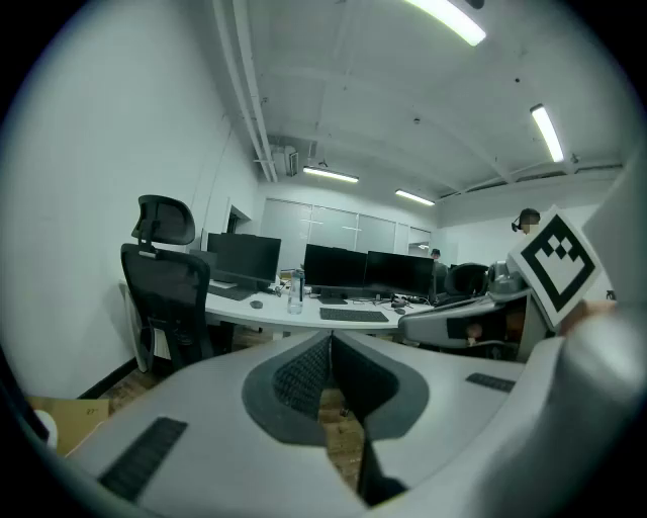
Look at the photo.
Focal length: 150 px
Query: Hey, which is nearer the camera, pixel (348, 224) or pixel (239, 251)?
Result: pixel (239, 251)
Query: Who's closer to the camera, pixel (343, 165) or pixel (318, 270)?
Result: pixel (318, 270)
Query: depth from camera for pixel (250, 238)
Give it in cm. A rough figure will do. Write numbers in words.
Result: one hundred eight centimetres
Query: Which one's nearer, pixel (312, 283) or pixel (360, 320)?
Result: pixel (360, 320)
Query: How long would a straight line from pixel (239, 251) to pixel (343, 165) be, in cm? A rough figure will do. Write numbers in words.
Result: three hundred sixty-nine centimetres
